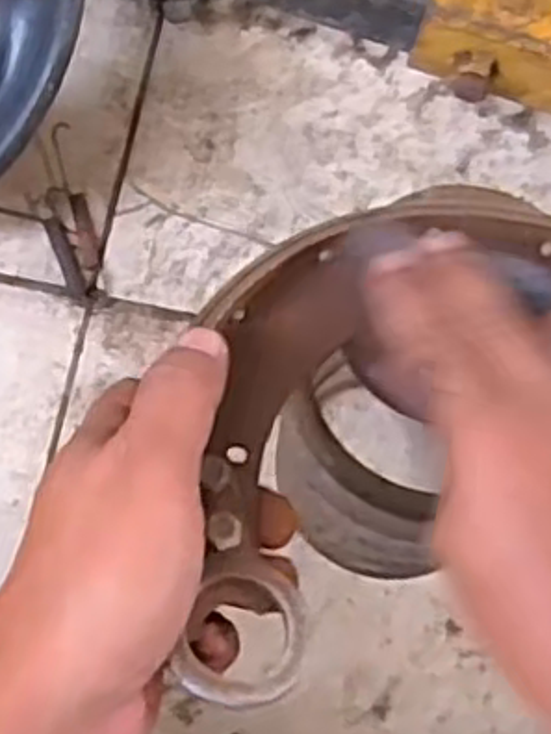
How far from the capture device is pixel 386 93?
764 millimetres

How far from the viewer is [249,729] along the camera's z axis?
0.692 meters

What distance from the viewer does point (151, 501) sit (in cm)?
30.3

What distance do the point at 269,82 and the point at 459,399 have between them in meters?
0.485

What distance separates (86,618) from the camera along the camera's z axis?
0.292 m

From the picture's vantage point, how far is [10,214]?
737mm

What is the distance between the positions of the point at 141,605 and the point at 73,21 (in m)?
0.399

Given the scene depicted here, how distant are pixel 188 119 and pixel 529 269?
0.429 metres

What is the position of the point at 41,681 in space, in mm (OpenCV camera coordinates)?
(-59, 78, 286)

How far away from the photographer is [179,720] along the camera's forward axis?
69.2cm

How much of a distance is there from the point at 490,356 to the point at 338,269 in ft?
0.249

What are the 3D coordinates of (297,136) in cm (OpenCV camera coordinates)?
(1.6, -16.2, 75.7)

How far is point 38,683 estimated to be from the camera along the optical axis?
28.6cm

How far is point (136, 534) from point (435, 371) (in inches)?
4.13

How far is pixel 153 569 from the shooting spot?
0.301 m

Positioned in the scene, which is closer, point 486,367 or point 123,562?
point 123,562

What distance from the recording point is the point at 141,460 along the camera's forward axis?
0.308 m

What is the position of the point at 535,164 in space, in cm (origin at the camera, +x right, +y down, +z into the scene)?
(18.1, -14.2, 76.2)

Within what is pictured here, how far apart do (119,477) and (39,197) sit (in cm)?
47.2
